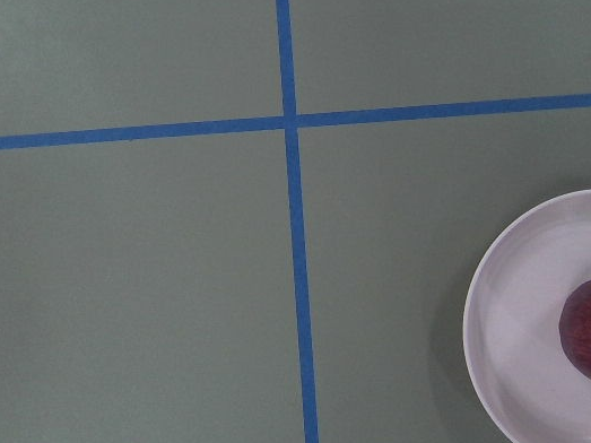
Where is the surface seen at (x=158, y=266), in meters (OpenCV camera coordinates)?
(-0.105, 0.034, 0.411)

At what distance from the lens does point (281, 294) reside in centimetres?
40.1

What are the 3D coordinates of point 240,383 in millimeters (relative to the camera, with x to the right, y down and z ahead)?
(-42, 123, 401)

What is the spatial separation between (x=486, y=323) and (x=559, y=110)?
17.1 centimetres

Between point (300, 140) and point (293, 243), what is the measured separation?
0.080 meters

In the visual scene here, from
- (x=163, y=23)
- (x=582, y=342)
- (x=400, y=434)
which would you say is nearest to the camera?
(x=582, y=342)

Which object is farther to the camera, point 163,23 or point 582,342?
point 163,23

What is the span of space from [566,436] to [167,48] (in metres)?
0.420

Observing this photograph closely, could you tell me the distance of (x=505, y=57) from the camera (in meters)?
0.395

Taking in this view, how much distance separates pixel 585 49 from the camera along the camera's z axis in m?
0.390

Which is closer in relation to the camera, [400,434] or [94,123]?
[400,434]

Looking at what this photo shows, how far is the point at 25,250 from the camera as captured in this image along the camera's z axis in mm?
420

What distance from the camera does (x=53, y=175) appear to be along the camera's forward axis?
0.421 m

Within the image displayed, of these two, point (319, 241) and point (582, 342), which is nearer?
point (582, 342)

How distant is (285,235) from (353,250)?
5.3 centimetres

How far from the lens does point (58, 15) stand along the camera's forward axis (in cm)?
42.7

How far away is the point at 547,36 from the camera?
1.288 feet

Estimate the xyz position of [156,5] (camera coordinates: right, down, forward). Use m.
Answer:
(-0.110, -0.171, 0.421)

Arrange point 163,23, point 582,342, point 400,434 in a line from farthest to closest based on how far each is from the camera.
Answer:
1. point 163,23
2. point 400,434
3. point 582,342

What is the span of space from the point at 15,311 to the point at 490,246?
363 millimetres

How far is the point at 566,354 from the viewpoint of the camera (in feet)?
1.152

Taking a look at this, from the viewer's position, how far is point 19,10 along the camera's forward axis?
43.0 centimetres

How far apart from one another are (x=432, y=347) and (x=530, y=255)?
0.100 meters
